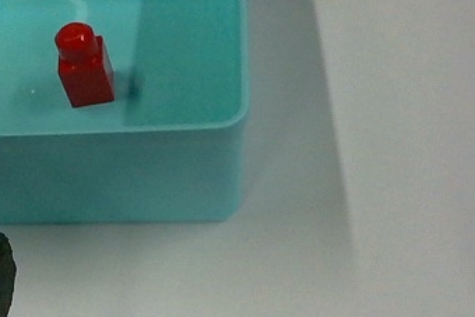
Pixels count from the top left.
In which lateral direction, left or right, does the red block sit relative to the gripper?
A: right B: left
B
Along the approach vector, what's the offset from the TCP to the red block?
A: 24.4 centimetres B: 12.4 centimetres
A
